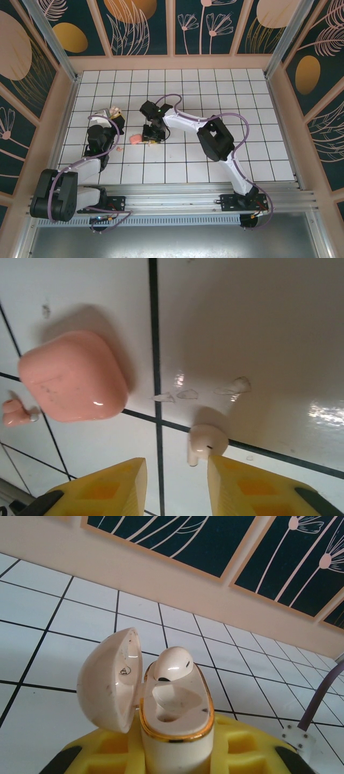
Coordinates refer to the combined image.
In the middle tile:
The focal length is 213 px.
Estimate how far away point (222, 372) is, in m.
0.08
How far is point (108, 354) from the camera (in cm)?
9.6
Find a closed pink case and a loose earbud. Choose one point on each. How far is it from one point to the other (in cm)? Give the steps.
Closed pink case: pixel (72, 376), depth ≈ 9.5 cm
Loose earbud: pixel (207, 442), depth ≈ 9.7 cm
Difference in the image plane ≈ 6.8 cm
Depth difference = 9.7 - 9.5 = 0.2 cm
Distance = √(difference in the image plane² + depth difference²) = √(6.8² + 0.2²) = 6.8 cm
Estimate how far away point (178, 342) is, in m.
0.09
